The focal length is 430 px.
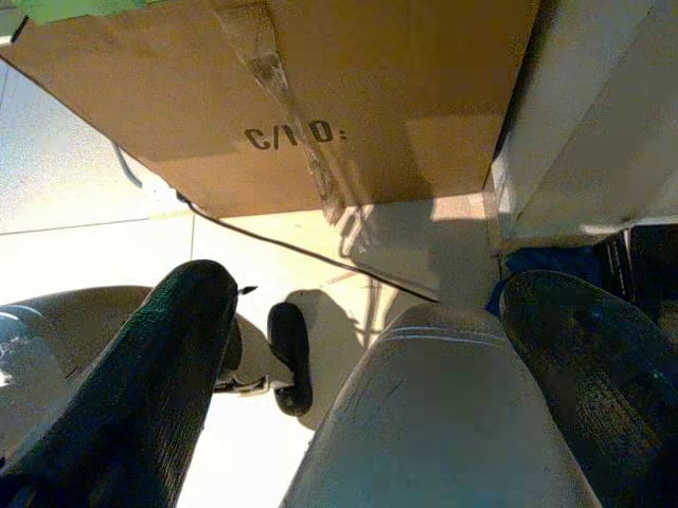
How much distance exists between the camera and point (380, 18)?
35.7cm

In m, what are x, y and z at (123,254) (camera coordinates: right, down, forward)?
(-0.374, 0.009, 0.741)

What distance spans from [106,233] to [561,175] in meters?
0.719

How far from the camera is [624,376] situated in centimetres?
6.4

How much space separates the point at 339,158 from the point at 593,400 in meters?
0.519

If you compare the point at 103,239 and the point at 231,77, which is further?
the point at 103,239

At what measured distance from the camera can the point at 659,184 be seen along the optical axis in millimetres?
439

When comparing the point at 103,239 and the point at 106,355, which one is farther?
the point at 103,239

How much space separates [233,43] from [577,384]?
0.388 meters

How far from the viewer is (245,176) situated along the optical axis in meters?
0.603

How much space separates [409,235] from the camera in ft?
2.254

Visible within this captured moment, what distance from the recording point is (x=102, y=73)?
408mm

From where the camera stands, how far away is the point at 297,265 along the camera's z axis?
705 mm

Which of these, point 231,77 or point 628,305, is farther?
point 231,77

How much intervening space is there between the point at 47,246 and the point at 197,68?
0.580m

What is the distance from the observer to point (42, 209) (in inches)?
31.83

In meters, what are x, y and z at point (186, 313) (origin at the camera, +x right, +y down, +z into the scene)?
(-0.027, 0.011, 0.076)

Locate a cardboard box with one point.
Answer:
[317,86]
